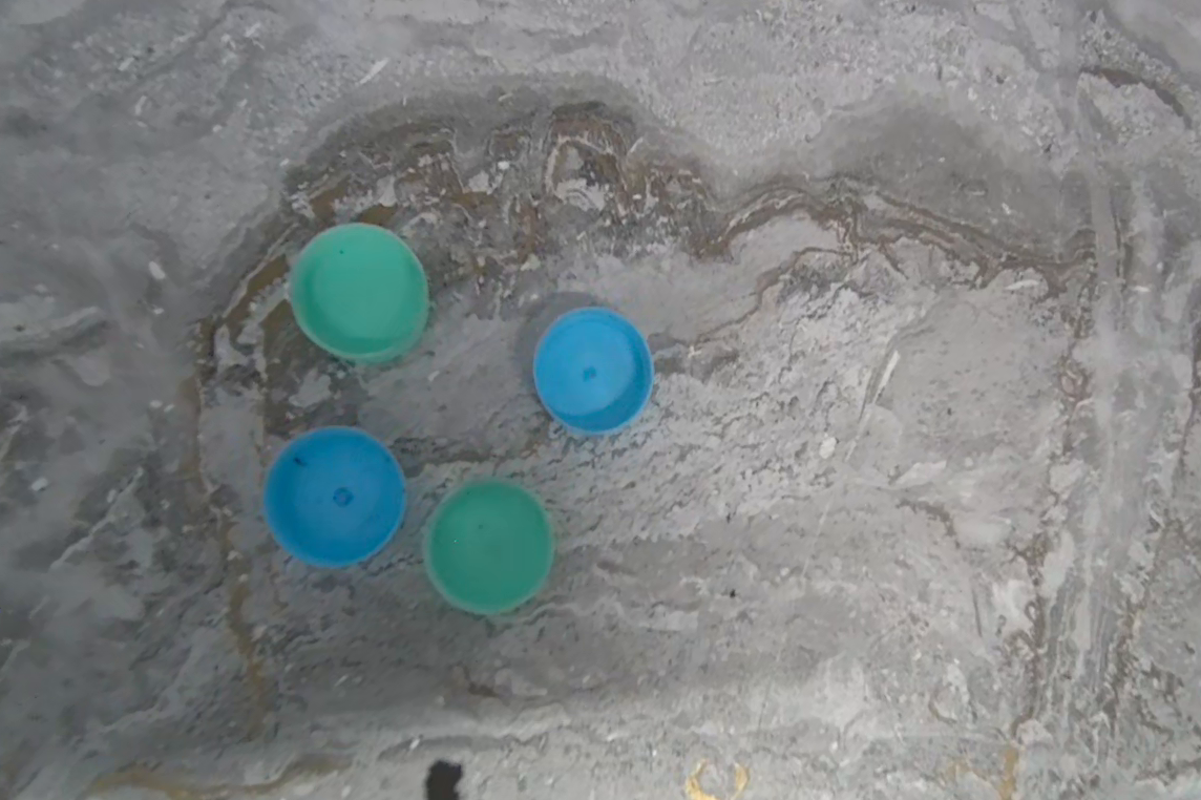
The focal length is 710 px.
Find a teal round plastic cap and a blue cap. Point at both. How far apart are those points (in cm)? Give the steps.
Teal round plastic cap: at (356, 278), depth ≈ 14.9 cm
Blue cap: at (335, 498), depth ≈ 14.4 cm
Offset in the image plane ≈ 4.3 cm
Depth offset = 14.9 - 14.4 = 0.5 cm
Straight-line distance = √(offset in the image plane² + depth offset²) = √(4.3² + 0.5²) = 4.3 cm
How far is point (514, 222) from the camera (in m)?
0.162
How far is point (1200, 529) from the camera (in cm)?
19.7
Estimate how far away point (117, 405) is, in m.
0.141
